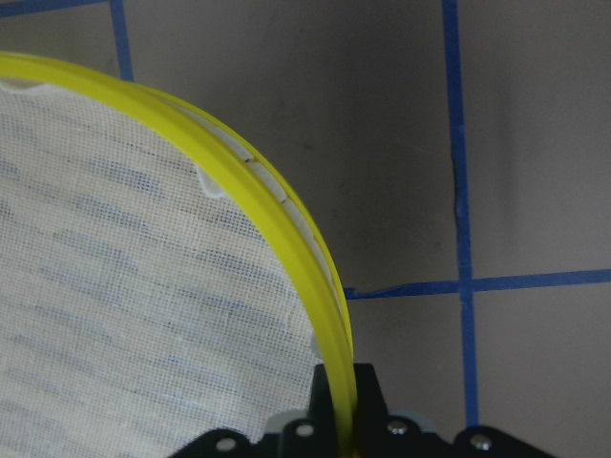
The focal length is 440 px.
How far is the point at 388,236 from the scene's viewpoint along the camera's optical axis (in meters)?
0.33

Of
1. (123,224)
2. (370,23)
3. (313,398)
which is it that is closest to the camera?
(313,398)

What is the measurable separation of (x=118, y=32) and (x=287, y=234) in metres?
0.28

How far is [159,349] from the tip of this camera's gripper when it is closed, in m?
0.07

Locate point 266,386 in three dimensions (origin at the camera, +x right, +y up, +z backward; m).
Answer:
(-0.016, -0.057, -0.157)

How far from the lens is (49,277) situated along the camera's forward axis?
161mm

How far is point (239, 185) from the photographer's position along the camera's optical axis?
0.12 metres

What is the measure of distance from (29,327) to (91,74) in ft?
0.33

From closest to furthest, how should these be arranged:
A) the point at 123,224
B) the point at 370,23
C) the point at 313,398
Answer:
the point at 313,398
the point at 123,224
the point at 370,23

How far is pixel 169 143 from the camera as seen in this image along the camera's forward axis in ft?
0.48

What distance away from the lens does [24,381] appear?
0.17m

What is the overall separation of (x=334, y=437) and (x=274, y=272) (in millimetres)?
58

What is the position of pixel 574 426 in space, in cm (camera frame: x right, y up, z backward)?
(20.7, -15.7, -34.4)

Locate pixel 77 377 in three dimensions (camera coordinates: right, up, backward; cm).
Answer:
(-8.8, -5.7, -16.6)

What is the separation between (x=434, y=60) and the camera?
30.9 centimetres

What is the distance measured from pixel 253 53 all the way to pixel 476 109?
16.4 centimetres

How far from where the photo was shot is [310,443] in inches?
4.21

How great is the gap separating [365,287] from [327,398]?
212 millimetres

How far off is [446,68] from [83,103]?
0.25 meters

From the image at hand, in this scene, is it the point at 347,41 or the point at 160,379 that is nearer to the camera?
the point at 160,379

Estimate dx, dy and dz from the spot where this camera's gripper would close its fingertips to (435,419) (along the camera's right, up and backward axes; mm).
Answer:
(89, -95, -194)

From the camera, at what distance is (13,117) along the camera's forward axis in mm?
149

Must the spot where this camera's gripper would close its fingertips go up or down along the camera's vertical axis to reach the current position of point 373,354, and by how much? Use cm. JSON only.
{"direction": "down", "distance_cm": 4.2}

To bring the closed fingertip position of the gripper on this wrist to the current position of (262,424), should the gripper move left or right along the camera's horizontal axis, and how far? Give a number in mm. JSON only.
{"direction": "left", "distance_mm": 29}

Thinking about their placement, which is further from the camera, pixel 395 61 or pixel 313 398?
pixel 395 61

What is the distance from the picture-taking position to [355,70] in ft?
1.03

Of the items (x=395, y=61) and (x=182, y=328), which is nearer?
(x=182, y=328)
